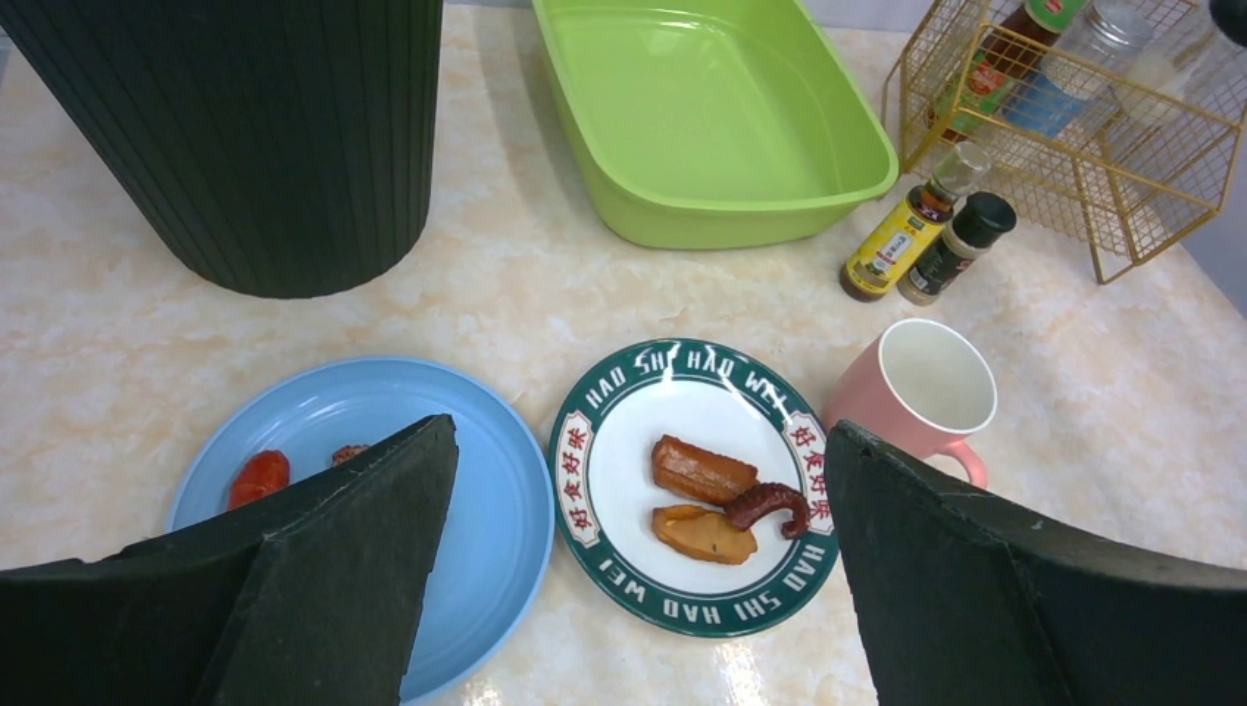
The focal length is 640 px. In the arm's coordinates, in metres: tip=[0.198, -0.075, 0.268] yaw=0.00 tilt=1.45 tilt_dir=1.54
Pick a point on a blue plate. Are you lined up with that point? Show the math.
Blue plate: at (352, 400)
Where the gripper would land if it went straight down: (535, 628)
Gap right in the image: about -0.125 m
Gap up in the image: about 0.123 m
Image right, in the arm's axes = (cos(yaw), sin(yaw)) = (cos(0.00), sin(0.00)) = (1.000, 0.000)
Image up, in the arm's axes = (-sin(yaw), cos(yaw)) = (0.000, 1.000)
Move = gap right * image right + gap up * image up = -0.125 * (1.000, 0.000) + 0.123 * (0.000, 1.000) = (-0.125, 0.123) m
Target = tip + move = (0.198, -0.075) + (-0.125, 0.123) = (0.073, 0.048) m
Length of the move = sqrt((-0.125)^2 + 0.123^2) = 0.175 m
Lined up (within 0.02 m)? 0.175 >= 0.02, so no
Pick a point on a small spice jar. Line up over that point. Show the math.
Small spice jar: at (984, 219)
Where the gripper would land if it went straight down: (535, 628)
Gap right in the image: about 0.309 m
Gap up in the image: about 0.287 m
Image right, in the arm's axes = (cos(yaw), sin(yaw)) = (cos(0.00), sin(0.00)) = (1.000, 0.000)
Image up, in the arm's axes = (-sin(yaw), cos(yaw)) = (0.000, 1.000)
Move = gap right * image right + gap up * image up = 0.309 * (1.000, 0.000) + 0.287 * (0.000, 1.000) = (0.309, 0.287) m
Target = tip + move = (0.198, -0.075) + (0.309, 0.287) = (0.507, 0.212) m
Length of the move = sqrt(0.309^2 + 0.287^2) = 0.422 m
Lined up already (within 0.02 m)? 0.422 >= 0.02, so no
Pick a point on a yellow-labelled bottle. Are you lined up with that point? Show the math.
Yellow-labelled bottle: at (910, 227)
Where the gripper would land if it went straight down: (535, 628)
Gap right in the image: about 0.253 m
Gap up in the image: about 0.280 m
Image right, in the arm's axes = (cos(yaw), sin(yaw)) = (cos(0.00), sin(0.00)) = (1.000, 0.000)
Image up, in the arm's axes = (-sin(yaw), cos(yaw)) = (0.000, 1.000)
Move = gap right * image right + gap up * image up = 0.253 * (1.000, 0.000) + 0.280 * (0.000, 1.000) = (0.253, 0.280) m
Target = tip + move = (0.198, -0.075) + (0.253, 0.280) = (0.451, 0.205) m
Length of the move = sqrt(0.253^2 + 0.280^2) = 0.377 m
Lined up (within 0.02 m)? 0.377 >= 0.02, so no
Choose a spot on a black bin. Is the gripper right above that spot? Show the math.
Black bin: at (249, 103)
Where the gripper would land if it went straight down: (535, 628)
Gap right in the image: about -0.163 m
Gap up in the image: about 0.187 m
Image right, in the arm's axes = (cos(yaw), sin(yaw)) = (cos(0.00), sin(0.00)) = (1.000, 0.000)
Image up, in the arm's axes = (-sin(yaw), cos(yaw)) = (0.000, 1.000)
Move = gap right * image right + gap up * image up = -0.163 * (1.000, 0.000) + 0.187 * (0.000, 1.000) = (-0.163, 0.187) m
Target = tip + move = (0.198, -0.075) + (-0.163, 0.187) = (0.035, 0.112) m
Length of the move = sqrt((-0.163)^2 + 0.187^2) = 0.248 m
Lined up (within 0.02 m)? 0.248 >= 0.02, so no
